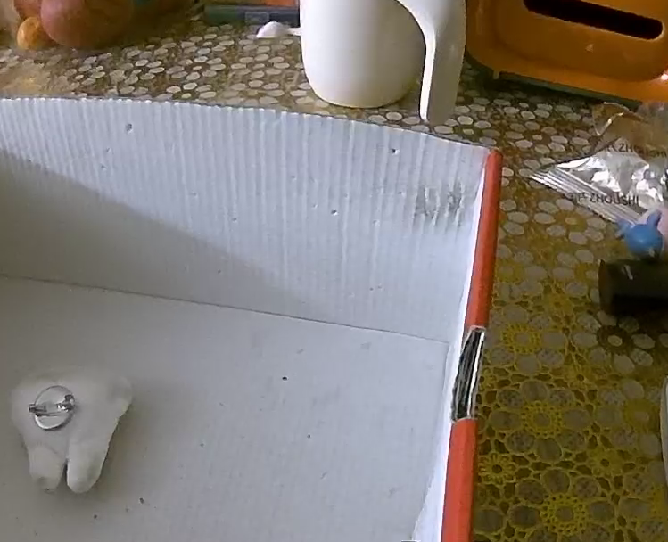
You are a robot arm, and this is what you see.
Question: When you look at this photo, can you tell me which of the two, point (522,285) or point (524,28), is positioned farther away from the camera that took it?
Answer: point (524,28)

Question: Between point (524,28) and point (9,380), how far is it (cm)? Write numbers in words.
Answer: forty centimetres

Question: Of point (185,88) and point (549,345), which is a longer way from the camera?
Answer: point (185,88)

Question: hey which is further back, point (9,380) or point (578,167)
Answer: point (578,167)

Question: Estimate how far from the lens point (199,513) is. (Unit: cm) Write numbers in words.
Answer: twenty-two centimetres

